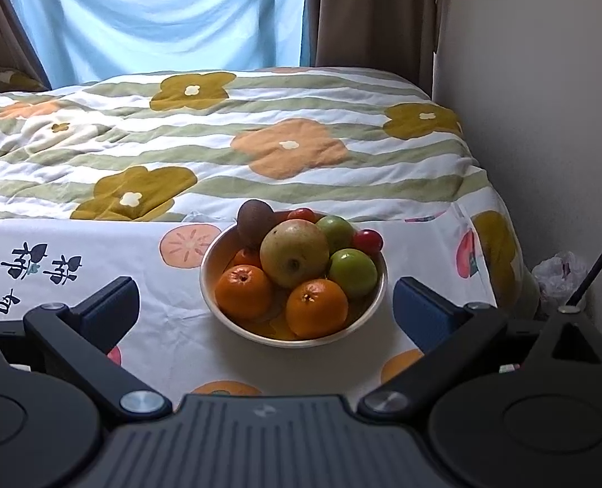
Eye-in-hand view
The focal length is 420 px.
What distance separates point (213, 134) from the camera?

Around 1072 millimetres

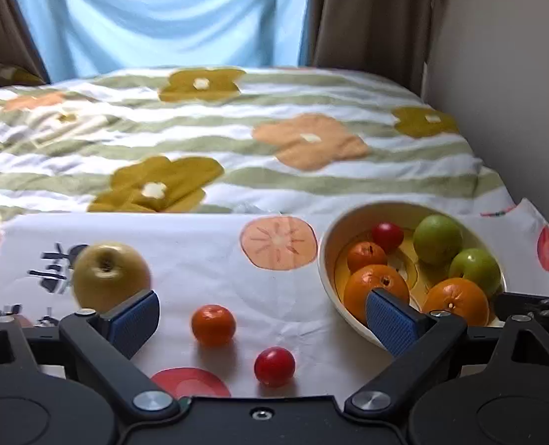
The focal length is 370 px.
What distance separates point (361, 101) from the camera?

Around 1123 millimetres

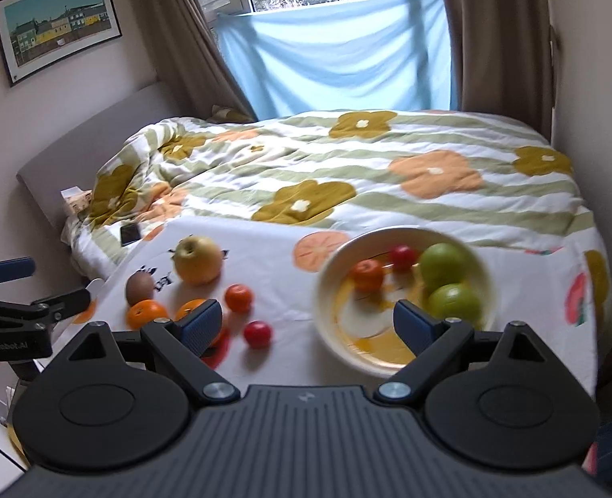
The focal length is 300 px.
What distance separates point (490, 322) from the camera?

Around 240 millimetres

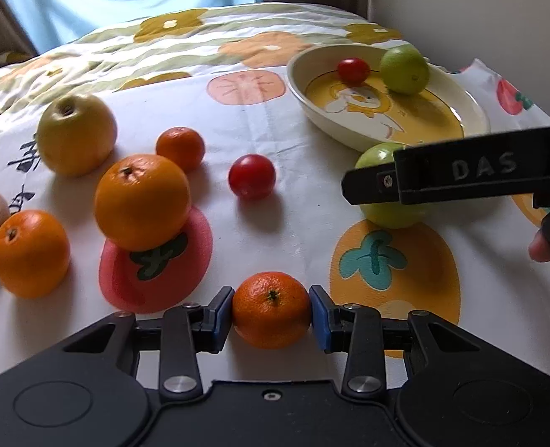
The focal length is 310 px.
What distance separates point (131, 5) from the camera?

Around 1119 millimetres

